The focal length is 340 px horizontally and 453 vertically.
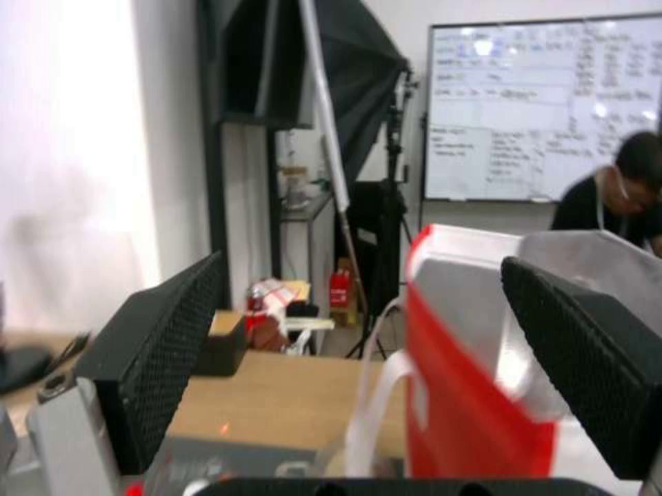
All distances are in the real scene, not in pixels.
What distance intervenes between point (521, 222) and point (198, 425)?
273.9 cm

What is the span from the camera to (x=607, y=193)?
60.33 inches

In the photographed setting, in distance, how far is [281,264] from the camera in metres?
1.48

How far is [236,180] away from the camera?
43.03 inches

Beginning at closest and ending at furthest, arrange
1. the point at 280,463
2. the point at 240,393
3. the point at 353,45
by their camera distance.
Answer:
the point at 280,463, the point at 240,393, the point at 353,45

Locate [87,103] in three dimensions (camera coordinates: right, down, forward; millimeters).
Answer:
(-535, -236, 725)

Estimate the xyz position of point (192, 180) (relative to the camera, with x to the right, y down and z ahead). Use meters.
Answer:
(-0.384, -0.138, 0.915)

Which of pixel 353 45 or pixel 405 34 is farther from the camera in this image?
pixel 405 34

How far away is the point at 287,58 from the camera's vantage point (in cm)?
114.1

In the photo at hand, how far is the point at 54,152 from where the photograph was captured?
75.2cm

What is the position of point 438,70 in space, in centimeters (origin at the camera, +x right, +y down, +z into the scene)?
(73.2, -92.1, 231.0)

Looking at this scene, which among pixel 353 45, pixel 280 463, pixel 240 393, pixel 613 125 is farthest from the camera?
pixel 613 125

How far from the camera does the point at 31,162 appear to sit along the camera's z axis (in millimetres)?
762

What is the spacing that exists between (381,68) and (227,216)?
0.73 metres

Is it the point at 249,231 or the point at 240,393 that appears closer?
the point at 240,393

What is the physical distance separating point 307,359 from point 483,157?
211.1 cm

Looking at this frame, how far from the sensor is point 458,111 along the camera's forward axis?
7.713 feet

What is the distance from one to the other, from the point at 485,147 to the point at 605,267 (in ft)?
7.26

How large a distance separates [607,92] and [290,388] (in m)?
2.70

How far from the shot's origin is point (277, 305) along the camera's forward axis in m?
1.24

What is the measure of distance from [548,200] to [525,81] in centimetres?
67.2

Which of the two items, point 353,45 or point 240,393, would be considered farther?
point 353,45

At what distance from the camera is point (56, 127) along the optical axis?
0.74 m
